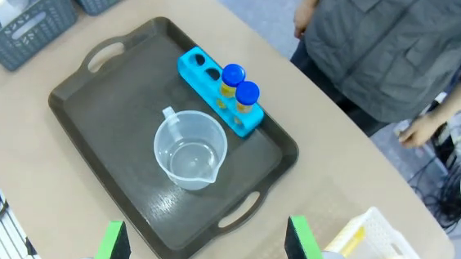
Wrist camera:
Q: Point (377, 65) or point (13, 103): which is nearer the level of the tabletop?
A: Point (13, 103).
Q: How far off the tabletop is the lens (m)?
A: 0.483 meters.
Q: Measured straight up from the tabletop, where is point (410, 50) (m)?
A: 0.102 meters.
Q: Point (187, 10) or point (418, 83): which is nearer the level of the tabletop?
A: Point (187, 10).
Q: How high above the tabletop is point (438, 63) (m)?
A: 0.119 meters.
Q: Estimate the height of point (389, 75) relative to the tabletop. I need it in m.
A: 0.025 meters.
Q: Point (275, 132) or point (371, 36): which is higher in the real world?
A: Point (371, 36).
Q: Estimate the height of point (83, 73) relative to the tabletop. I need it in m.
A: 0.020 meters.
